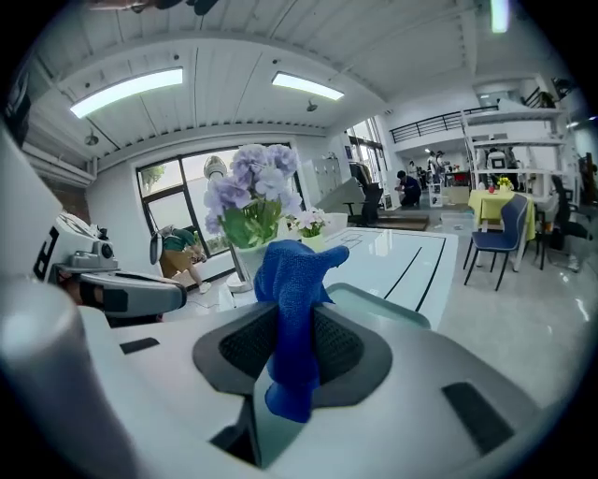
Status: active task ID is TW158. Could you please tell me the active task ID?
The active task ID is TW158.
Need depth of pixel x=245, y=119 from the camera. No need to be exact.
It's 7 ft away.
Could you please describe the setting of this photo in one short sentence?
It is a bright indoor workspace with large windows and ceiling lights.
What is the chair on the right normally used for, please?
Sitting on
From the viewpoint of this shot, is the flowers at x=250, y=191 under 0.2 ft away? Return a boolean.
False
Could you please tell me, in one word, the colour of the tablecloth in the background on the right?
Yellow
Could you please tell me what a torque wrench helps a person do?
Tighten bolts to a set torque
